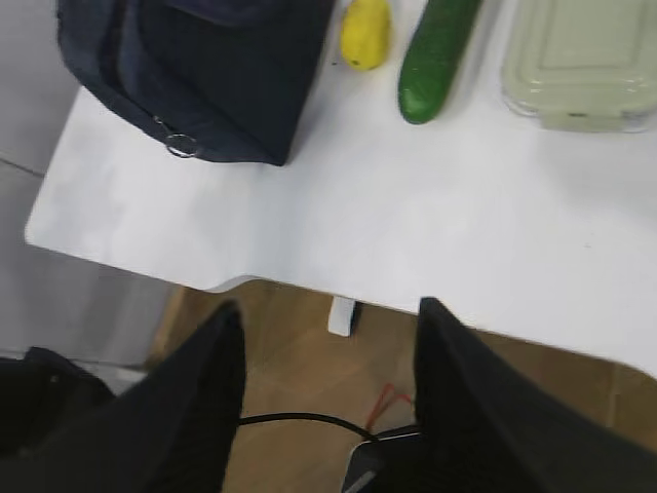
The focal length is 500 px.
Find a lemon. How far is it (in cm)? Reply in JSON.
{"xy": [365, 20], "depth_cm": 44.3}
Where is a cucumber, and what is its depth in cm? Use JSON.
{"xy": [441, 36], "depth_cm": 39.3}
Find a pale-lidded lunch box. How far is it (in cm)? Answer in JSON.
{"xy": [580, 64], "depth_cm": 30.3}
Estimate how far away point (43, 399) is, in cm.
51.3
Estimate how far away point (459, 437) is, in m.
0.09
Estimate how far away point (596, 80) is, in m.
0.29
